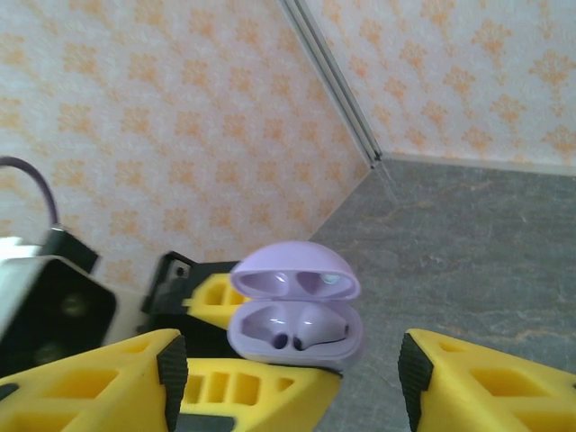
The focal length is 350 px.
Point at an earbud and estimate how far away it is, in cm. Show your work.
Pixel: (320, 326)
Opposite edges: (297, 329), (343, 317)
Apparent size = √((343 - 297)² + (329 - 317)²) = 48 px
True size ≈ 1.6 cm
Depth = focal length · true size / apparent size = 350 · 1.6 / 48 = 11.7 cm
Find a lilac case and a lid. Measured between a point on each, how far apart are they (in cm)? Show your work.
Lilac case: pixel (299, 321), depth ≈ 12.3 cm
Lid: pixel (289, 270), depth ≈ 12.1 cm
Gap in the image plane ≈ 1.8 cm
Depth gap = 12.3 - 12.1 = 0.2 cm
Straight-line distance = √(gap in the image plane² + depth gap²) = √(1.8² + 0.2²) = 1.8 cm
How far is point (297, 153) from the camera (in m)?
0.82
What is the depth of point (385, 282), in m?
0.58
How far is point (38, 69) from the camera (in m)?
0.54
